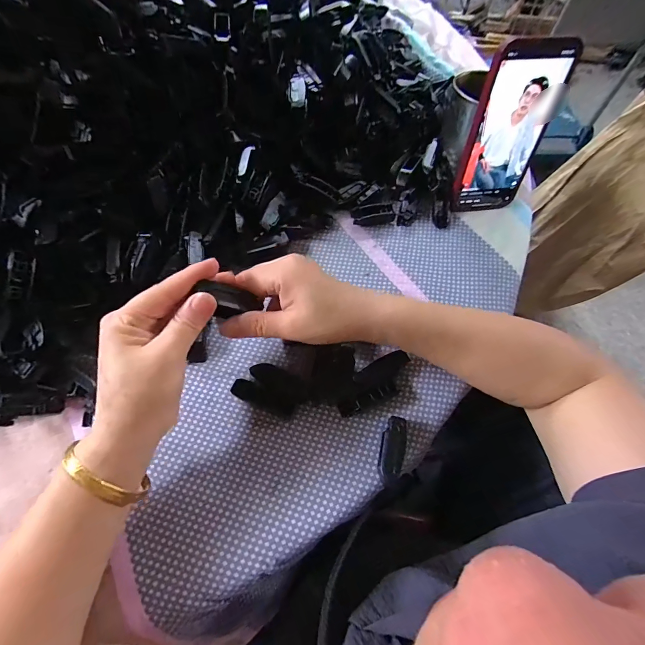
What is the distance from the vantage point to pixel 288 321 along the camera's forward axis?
0.251 metres

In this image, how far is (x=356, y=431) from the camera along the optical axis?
302mm

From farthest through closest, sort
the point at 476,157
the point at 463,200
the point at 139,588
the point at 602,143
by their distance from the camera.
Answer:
the point at 602,143 > the point at 463,200 > the point at 476,157 > the point at 139,588

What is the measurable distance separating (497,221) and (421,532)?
494 millimetres

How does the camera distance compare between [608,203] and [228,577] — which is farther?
[608,203]

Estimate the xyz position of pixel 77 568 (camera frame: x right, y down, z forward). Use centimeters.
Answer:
(-14.6, 14.7, 21.1)

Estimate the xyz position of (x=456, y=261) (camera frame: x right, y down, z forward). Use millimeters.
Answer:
(147, -67, 386)

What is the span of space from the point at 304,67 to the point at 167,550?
464 millimetres

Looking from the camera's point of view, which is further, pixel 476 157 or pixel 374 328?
pixel 476 157

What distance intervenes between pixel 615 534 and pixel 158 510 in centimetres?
31.0

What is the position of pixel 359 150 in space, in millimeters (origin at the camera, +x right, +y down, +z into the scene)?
(42, -195, 400)

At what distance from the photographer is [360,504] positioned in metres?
0.282

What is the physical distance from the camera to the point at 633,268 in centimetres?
88.6

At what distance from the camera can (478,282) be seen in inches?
14.74

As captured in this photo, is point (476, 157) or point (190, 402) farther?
point (476, 157)

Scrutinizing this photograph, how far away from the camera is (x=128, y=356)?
0.708 feet

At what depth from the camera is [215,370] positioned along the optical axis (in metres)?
0.319

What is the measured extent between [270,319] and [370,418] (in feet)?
0.426

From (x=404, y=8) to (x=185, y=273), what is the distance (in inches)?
26.78

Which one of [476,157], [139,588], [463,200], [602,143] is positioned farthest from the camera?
[602,143]

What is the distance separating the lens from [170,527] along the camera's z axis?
265mm

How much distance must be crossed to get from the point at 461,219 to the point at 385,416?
0.249m

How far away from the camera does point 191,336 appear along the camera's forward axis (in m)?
0.233
